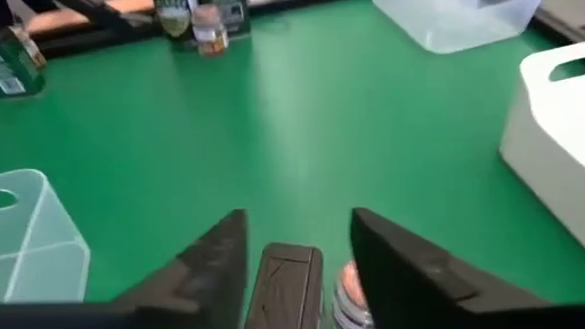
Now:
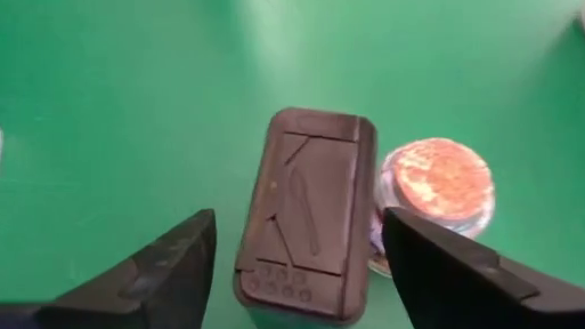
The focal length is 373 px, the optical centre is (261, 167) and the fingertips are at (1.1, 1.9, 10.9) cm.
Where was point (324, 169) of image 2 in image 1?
[291, 279]
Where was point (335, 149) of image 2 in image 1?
[298, 266]
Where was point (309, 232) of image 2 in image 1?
[281, 314]
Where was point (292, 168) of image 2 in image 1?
[274, 278]
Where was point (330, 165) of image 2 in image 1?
[294, 276]
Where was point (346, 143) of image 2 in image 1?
[303, 263]
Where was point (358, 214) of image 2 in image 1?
[309, 304]
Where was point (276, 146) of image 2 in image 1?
[265, 265]
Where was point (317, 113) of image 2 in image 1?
[288, 246]
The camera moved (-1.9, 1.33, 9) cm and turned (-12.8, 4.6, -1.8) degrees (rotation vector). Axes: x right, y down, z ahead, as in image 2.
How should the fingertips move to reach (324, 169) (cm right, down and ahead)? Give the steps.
In image 1: (291, 279)
Lens distortion: small
Without the rotation = (291, 279) rotated by (12.8, -4.6, 1.8) degrees = (258, 193)
Disparity in x = 258 − 324 = -66 px
Pixels from centre = 258 − 261 = -3 px
Depth = (focal length × move right − pixels from centre × move ahead) ÷ disparity = (373 × (-1.9) − (-3) × 9) ÷ (-66) = (-708.7 − (-27)) ÷ (-66) = -681.7 ÷ (-66) = 10.3 cm
Right of the camera = (x − centre x) × depth ÷ focal length = (324 − 261) × 10.3 ÷ 373 = 1.7 cm
Down from the camera = (y − centre y) × depth ÷ focal length = (169 − 167) × 10.3 ÷ 373 = 0.1 cm
Offset = (right, down, depth) − fingertips = (1.7, 0.1, 10.3) − (1.1, 1.9, 10.9) = (0.6, -1.8, -0.6) cm
Between the fingers? no
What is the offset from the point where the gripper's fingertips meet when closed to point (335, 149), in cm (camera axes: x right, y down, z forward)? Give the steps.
In image 1: (298, 266)
Lens distortion: small
Without the rotation = (298, 266) rotated by (12.8, -4.6, 1.8) degrees = (265, 181)
Disparity in x = 265 − 335 = -70 px
Pixels from centre = 265 − 261 = 4 px
Depth = (focal length × move right − pixels from centre × move ahead) ÷ disparity = (373 × (-1.9) − 4 × 9) ÷ (-70) = (-708.7 − 36) ÷ (-70) = -744.7 ÷ (-70) = 10.6 cm
Right of the camera = (x − centre x) × depth ÷ focal length = (335 − 261) × 10.6 ÷ 373 = 2.1 cm
Down from the camera = (y − centre y) × depth ÷ focal length = (149 − 167) × 10.6 ÷ 373 = -0.5 cm
Offset = (right, down, depth) − fingertips = (2.1, -0.5, 10.6) − (1.1, 1.9, 10.9) = (1.0, -2.4, -0.3) cm
Between the fingers? no
